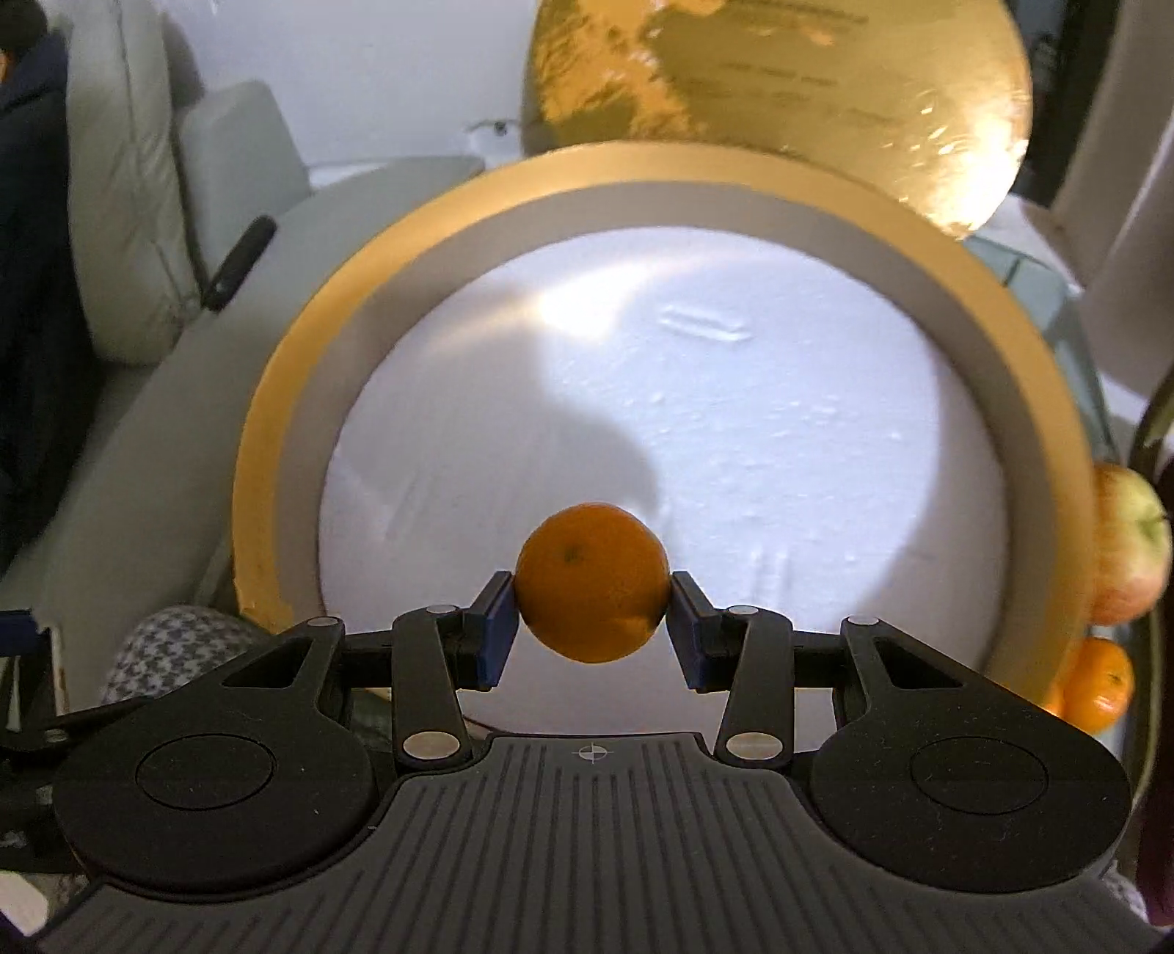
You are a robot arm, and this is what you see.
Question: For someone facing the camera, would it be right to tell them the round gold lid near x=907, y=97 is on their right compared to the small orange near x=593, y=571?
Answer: No

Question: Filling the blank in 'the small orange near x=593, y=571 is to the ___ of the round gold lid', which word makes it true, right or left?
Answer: Left

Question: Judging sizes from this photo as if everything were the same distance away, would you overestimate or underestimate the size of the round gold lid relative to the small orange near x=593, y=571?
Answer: Underestimate

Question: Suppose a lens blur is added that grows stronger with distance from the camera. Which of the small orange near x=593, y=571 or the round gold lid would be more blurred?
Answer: The round gold lid

